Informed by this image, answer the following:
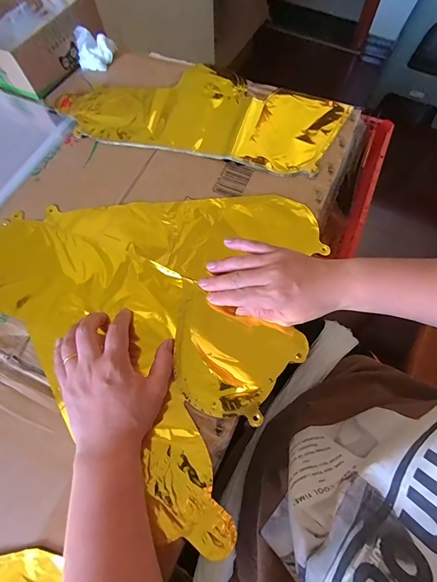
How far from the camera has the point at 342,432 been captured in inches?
14.23

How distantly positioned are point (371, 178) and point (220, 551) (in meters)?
0.779

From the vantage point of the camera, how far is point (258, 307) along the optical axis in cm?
33.7

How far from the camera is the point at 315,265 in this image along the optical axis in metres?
0.332

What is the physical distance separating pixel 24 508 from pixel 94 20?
0.679 meters

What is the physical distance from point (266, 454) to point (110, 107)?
55.8 cm

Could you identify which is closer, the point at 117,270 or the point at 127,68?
the point at 117,270

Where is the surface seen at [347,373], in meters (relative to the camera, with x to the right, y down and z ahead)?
(0.196, 0.125, 0.481)

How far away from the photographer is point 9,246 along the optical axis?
0.403 metres

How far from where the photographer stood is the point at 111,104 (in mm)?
486

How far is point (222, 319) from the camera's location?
0.363 meters

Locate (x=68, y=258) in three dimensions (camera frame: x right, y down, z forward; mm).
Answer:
(-185, -40, 391)

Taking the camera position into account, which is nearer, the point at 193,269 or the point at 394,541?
the point at 394,541

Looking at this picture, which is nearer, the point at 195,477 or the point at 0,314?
the point at 195,477

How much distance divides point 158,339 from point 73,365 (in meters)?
0.089

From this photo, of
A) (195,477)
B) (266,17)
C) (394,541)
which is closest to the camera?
(394,541)

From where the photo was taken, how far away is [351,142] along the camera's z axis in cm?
45.7

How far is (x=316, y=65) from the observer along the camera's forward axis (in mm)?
1742

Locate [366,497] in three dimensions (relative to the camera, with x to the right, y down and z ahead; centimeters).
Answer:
(10.2, 14.2, 21.8)

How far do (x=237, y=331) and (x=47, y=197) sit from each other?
1.027ft

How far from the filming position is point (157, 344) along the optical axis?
35.2 centimetres

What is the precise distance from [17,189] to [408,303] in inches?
20.11

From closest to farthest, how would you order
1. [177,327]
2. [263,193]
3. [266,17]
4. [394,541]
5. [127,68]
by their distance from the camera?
1. [394,541]
2. [177,327]
3. [263,193]
4. [127,68]
5. [266,17]
